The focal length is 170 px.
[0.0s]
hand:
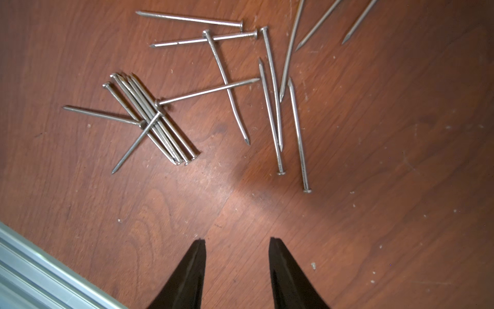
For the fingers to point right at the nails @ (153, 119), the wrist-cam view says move up.
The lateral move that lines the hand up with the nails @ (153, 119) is 63 millimeters left.
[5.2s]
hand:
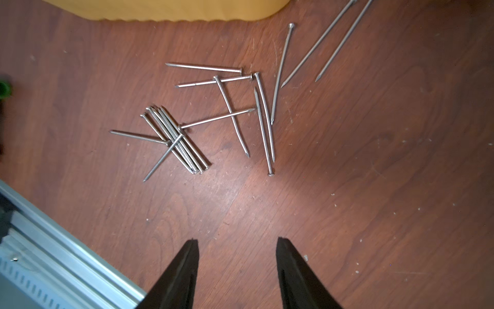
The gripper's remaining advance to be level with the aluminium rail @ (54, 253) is 86 millimeters.
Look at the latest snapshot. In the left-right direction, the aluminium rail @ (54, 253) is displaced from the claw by 250 millimeters left.
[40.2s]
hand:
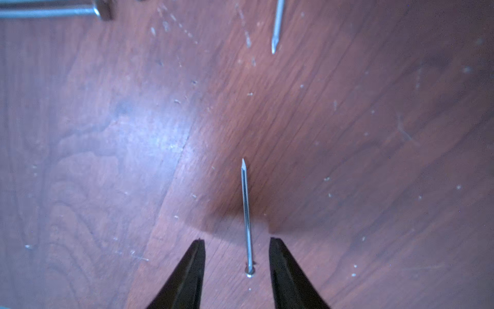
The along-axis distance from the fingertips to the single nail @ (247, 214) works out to 11 millimeters.
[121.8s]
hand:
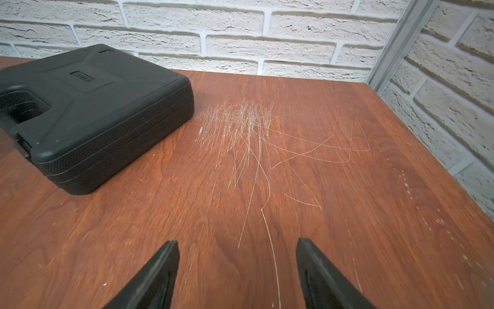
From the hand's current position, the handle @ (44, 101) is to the left.
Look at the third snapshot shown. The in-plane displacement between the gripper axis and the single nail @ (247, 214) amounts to 4 millimeters right and 14 millimeters up.
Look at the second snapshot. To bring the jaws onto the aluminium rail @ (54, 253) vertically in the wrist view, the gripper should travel 133 millimeters down.
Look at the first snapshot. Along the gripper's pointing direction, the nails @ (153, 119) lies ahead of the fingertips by 60 millimeters.
